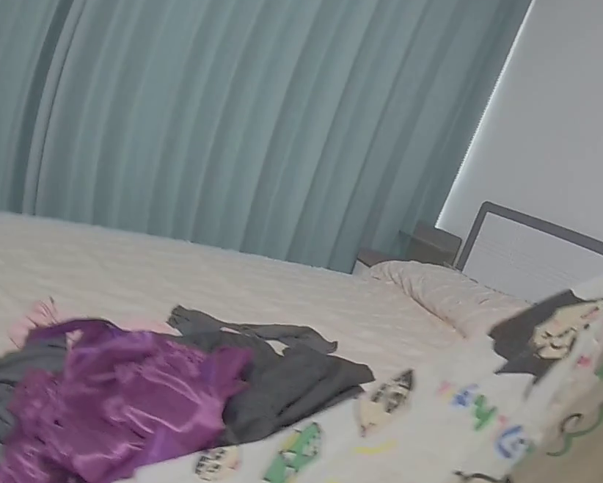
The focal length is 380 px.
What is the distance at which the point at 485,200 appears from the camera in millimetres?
1601

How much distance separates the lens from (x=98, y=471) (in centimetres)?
27.1

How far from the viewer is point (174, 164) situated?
1.502 m

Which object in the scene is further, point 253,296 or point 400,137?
point 400,137

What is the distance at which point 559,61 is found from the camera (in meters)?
1.405

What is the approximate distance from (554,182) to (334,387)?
1302mm

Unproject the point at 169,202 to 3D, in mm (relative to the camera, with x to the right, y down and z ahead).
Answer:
(-503, -156, 1529)

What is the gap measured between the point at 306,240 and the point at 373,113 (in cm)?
62.0

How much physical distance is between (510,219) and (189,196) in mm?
1257

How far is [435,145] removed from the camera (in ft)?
5.962

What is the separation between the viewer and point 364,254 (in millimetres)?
1832

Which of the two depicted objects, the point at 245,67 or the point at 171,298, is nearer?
the point at 171,298

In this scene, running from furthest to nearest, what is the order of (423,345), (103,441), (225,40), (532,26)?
(532,26), (225,40), (423,345), (103,441)

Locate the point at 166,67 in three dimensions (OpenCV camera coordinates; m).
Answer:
(-0.498, -0.623, 1.406)

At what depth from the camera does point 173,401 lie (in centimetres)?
33.4

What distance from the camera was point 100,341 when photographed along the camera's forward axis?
1.271ft

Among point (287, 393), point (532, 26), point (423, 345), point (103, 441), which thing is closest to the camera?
point (103, 441)

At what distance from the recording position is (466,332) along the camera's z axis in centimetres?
99.3

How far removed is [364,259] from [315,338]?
1.105 m

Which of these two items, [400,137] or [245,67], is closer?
[245,67]

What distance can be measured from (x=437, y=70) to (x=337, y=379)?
1677mm

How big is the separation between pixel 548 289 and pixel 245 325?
41.22 inches

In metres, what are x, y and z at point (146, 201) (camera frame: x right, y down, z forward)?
(-0.584, -0.164, 1.507)
